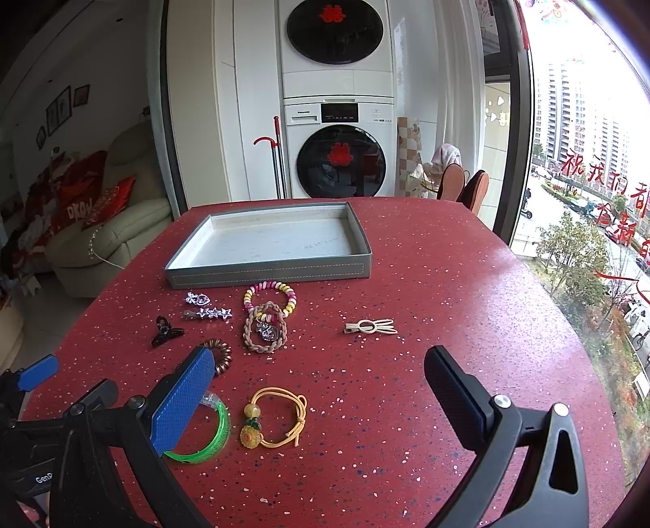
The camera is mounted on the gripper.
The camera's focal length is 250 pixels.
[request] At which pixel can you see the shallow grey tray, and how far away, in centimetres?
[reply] [267, 269], 31.3 centimetres
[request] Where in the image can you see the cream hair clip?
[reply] [369, 326]
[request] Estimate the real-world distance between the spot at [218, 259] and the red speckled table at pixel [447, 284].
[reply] Close to 34.8 centimetres.
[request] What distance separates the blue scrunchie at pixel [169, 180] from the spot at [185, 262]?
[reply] I can't spot any blue scrunchie.
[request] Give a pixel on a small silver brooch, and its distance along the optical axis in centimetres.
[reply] [198, 299], 29.7 centimetres
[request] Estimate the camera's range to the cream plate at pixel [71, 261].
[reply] This image doesn't seem to have a cream plate in it.
